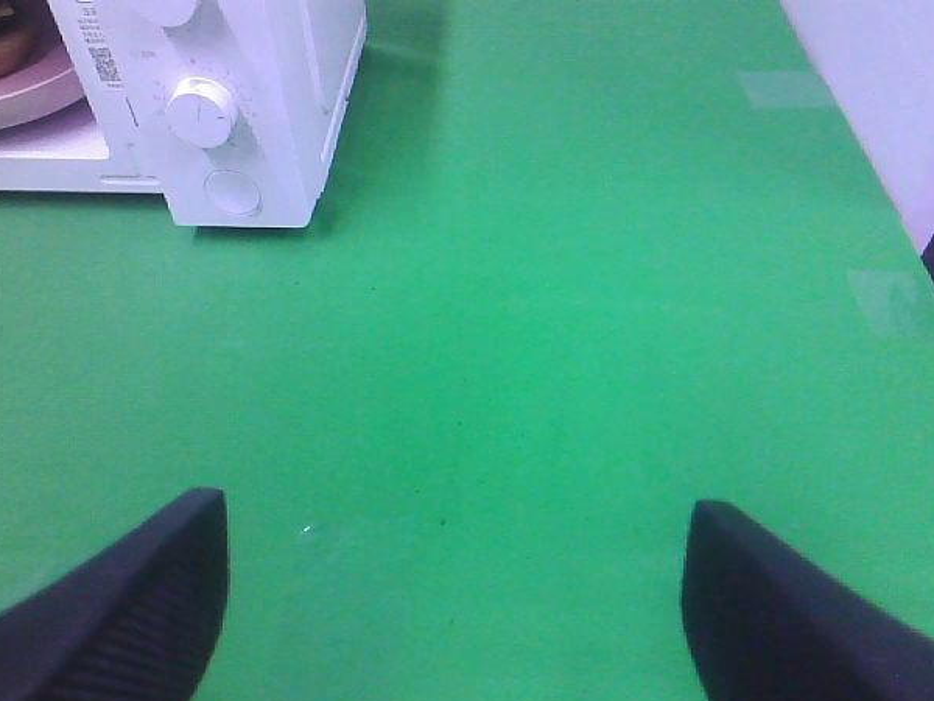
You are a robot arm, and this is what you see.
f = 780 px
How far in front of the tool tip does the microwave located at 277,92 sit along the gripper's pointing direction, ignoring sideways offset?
369 mm
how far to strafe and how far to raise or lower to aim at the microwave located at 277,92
left by 99 mm; up by 48 mm
